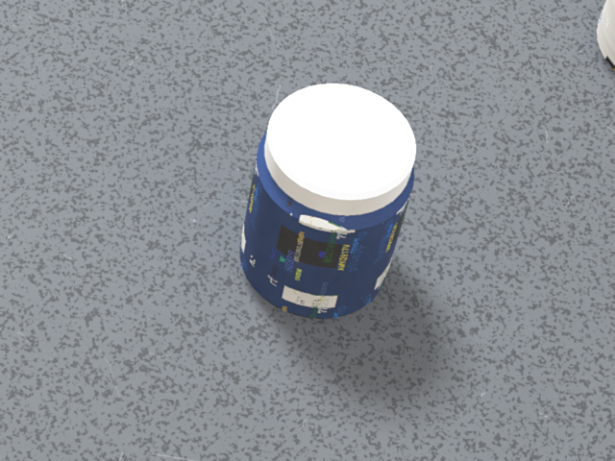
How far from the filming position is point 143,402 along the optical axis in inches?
31.33

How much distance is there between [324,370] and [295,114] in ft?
0.39

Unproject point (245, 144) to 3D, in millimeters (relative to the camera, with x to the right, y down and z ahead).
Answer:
(-31, -43, 893)

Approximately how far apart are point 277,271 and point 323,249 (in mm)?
33

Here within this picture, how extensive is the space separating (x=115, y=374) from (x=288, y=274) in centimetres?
8.9

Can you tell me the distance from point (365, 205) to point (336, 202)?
0.01 meters

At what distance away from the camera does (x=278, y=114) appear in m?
0.78

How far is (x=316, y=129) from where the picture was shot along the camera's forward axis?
78.1 cm

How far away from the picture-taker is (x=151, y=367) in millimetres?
808

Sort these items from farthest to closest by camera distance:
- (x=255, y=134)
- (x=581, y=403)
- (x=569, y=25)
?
(x=569, y=25)
(x=255, y=134)
(x=581, y=403)

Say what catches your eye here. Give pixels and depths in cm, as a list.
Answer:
- jar (327, 201): 76.4 cm

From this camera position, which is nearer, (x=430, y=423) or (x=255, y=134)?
(x=430, y=423)

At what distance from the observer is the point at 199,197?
86.9 centimetres

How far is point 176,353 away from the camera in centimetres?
81.4

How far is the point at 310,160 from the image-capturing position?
0.77 m

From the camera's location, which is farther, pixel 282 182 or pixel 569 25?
pixel 569 25

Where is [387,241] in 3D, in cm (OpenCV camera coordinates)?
(3.6, 0.5, 80.1)

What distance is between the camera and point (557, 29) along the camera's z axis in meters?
0.97
